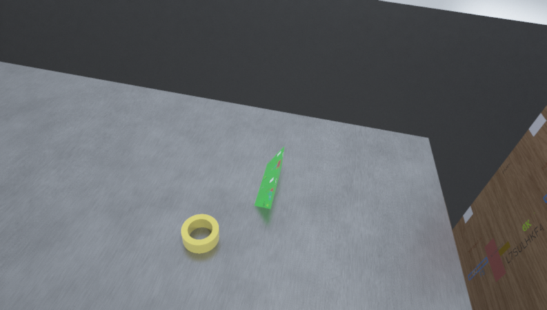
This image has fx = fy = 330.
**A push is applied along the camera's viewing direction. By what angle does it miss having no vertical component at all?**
~42 degrees

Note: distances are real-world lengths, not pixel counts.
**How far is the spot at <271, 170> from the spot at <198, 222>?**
~13 cm

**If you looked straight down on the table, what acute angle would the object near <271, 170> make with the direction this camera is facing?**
~7 degrees

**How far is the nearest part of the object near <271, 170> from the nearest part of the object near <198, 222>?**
~7 cm

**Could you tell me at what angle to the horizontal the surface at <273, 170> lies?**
~61 degrees

